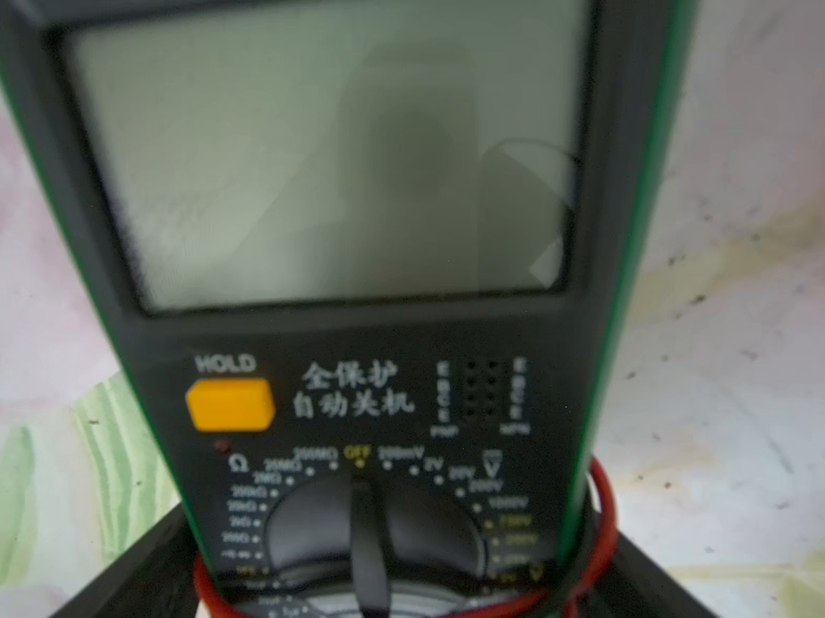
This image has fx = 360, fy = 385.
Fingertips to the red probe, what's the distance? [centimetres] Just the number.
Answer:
3.6
